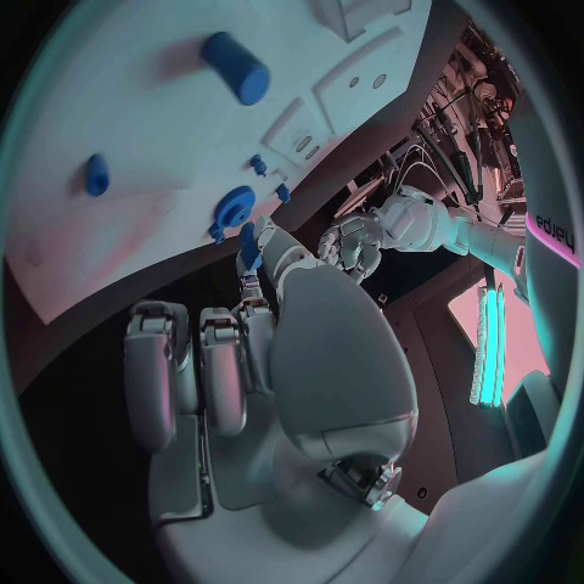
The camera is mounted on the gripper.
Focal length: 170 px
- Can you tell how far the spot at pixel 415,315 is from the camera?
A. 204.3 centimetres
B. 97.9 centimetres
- A. 204.3 centimetres
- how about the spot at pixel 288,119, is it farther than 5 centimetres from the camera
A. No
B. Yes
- B. Yes
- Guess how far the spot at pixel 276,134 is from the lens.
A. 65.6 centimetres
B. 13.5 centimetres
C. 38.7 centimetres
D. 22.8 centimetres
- B. 13.5 centimetres
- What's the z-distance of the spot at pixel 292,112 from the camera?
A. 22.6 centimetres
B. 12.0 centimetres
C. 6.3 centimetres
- B. 12.0 centimetres
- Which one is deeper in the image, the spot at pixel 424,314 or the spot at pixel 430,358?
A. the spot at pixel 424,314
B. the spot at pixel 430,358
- A. the spot at pixel 424,314
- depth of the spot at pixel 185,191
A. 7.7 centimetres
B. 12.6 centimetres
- B. 12.6 centimetres
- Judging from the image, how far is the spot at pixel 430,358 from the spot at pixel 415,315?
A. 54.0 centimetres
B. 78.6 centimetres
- B. 78.6 centimetres
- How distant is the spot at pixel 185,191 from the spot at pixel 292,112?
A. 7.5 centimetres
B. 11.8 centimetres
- B. 11.8 centimetres
